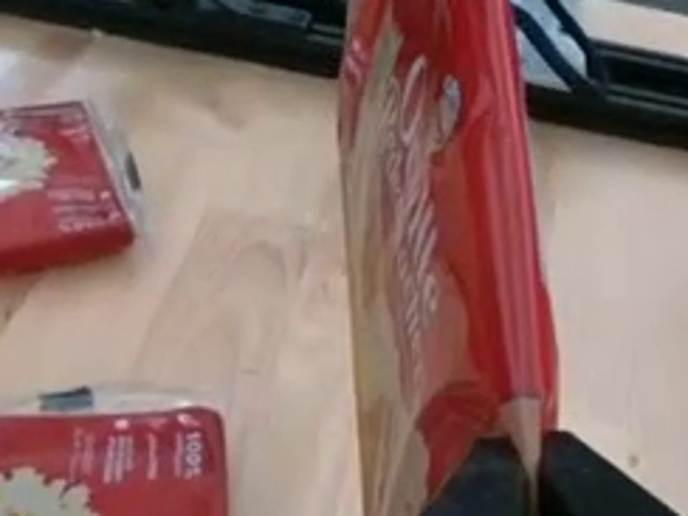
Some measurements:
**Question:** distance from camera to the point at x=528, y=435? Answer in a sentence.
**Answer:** The distance between the lens and the point at x=528, y=435 is 9.7 centimetres.

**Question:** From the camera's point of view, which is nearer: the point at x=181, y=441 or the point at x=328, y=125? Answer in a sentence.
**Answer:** Between the point at x=181, y=441 and the point at x=328, y=125, the one more in the foreground is the point at x=181, y=441.

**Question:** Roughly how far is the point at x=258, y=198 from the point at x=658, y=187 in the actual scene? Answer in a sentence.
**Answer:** The real-world distance between the point at x=258, y=198 and the point at x=658, y=187 is approximately 19.8 centimetres.

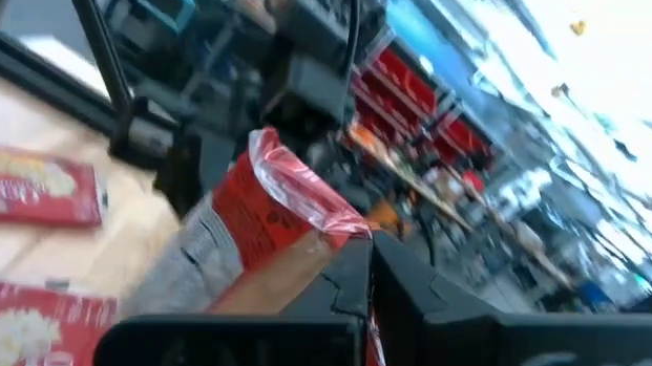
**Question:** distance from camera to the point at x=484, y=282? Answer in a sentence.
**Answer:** The distance between the lens and the point at x=484, y=282 is 375.8 centimetres.

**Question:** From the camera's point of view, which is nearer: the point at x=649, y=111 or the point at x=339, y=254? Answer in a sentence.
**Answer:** Between the point at x=649, y=111 and the point at x=339, y=254, the one more in the foreground is the point at x=339, y=254.

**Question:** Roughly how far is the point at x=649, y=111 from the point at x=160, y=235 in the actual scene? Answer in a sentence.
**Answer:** The real-world distance between the point at x=649, y=111 and the point at x=160, y=235 is approximately 497.4 centimetres.

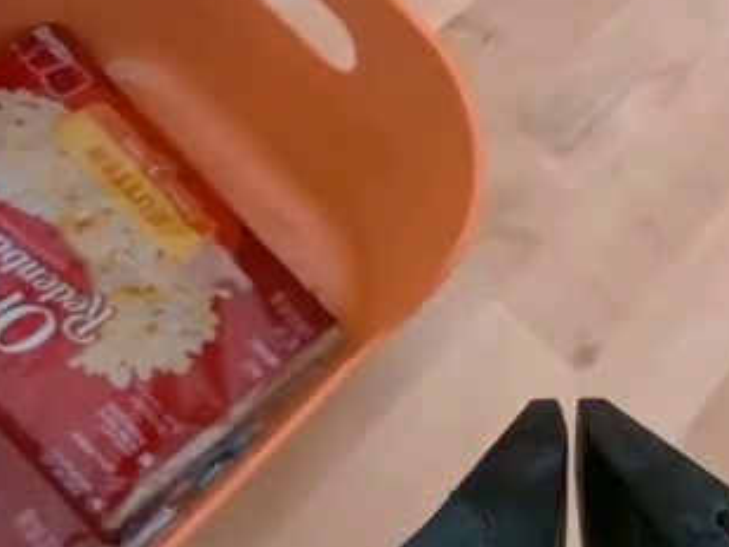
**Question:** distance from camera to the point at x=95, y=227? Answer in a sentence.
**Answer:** The distance between the lens and the point at x=95, y=227 is 26.7 centimetres.

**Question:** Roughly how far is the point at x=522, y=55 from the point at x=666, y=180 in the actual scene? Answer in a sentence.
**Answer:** The real-world distance between the point at x=522, y=55 and the point at x=666, y=180 is approximately 8.3 centimetres.

